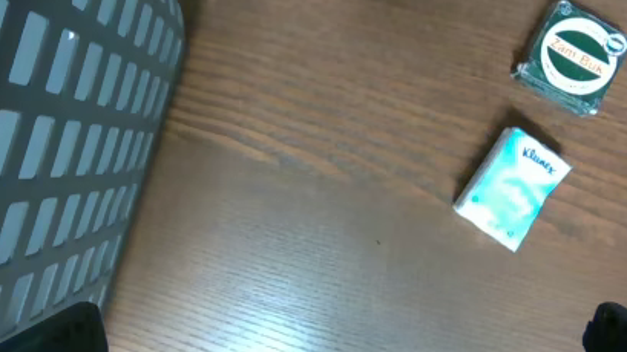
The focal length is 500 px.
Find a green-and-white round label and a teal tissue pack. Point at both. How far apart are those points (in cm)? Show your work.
Green-and-white round label: at (580, 51), depth ≈ 35.7 cm
Teal tissue pack: at (523, 170), depth ≈ 34.8 cm
Gap across the image ≈ 9.7 cm
Depth gap = 35.7 - 34.8 = 0.9 cm
Distance = sqrt(gap across the image^2 + depth gap^2) = sqrt(9.7^2 + 0.9^2) = 9.7 cm
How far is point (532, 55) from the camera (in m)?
0.358
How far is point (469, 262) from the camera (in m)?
0.377
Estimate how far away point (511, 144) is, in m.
0.350
